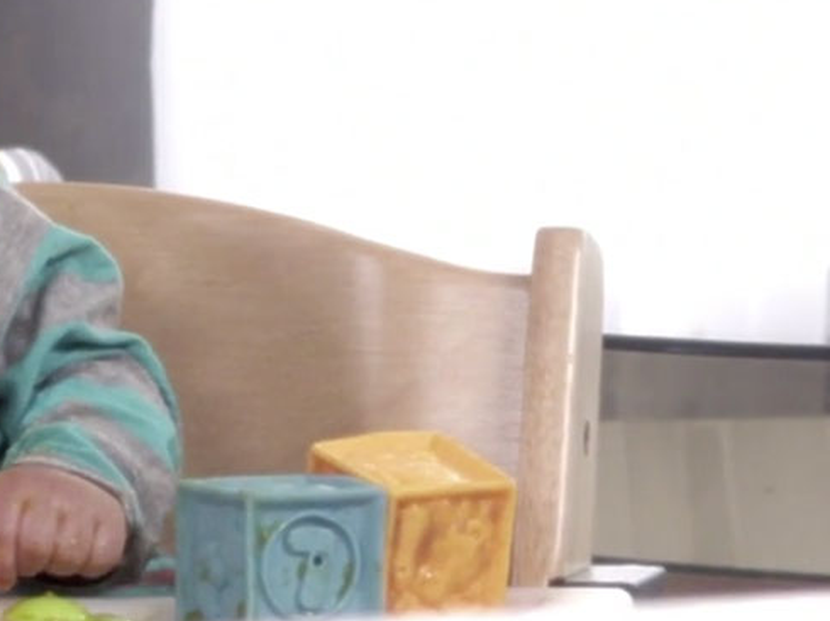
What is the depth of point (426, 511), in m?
1.36
